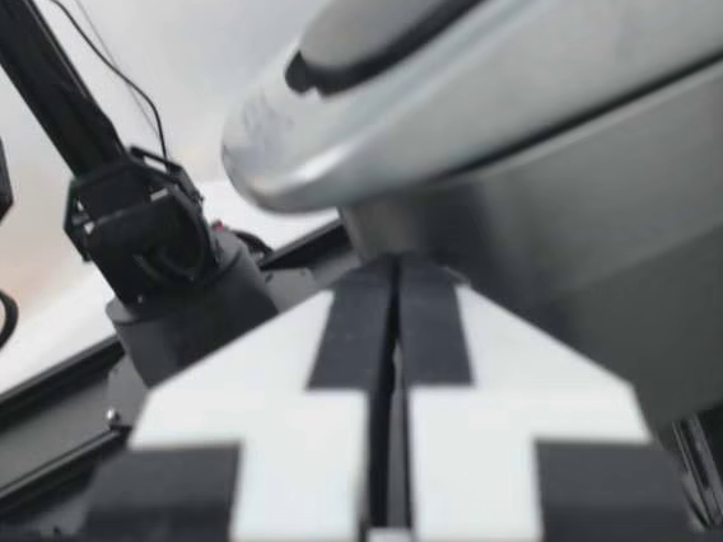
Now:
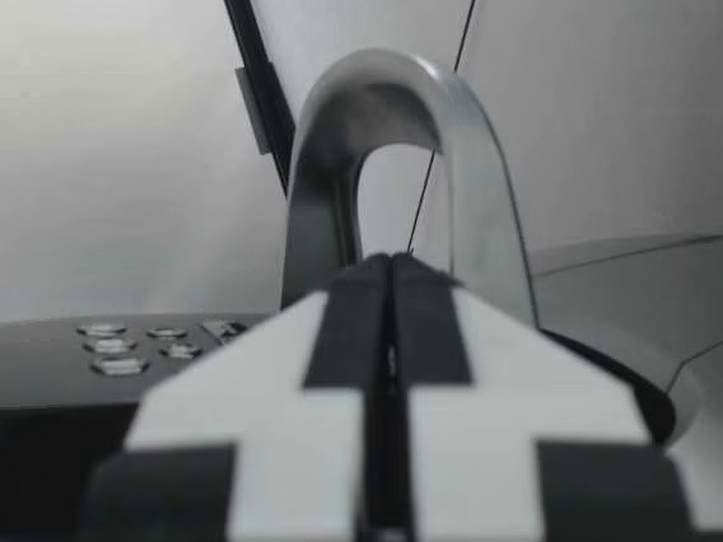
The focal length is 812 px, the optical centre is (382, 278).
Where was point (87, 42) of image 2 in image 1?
out of view
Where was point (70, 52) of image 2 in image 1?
out of view
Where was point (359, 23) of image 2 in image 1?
out of view
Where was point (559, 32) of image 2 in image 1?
out of view
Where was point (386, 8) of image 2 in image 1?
out of view
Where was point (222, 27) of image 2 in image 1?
out of view
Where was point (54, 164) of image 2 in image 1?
out of view
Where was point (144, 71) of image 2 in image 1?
out of view
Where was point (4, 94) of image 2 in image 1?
out of view
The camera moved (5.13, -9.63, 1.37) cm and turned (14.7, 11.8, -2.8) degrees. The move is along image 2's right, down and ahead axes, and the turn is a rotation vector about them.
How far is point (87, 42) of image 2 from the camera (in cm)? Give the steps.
Match in image 1: out of view, so can't triangulate
Estimated depth ≈ 75.1 cm
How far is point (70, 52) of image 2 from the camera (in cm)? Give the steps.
Match in image 1: out of view, so can't triangulate
Estimated depth ≈ 75.2 cm
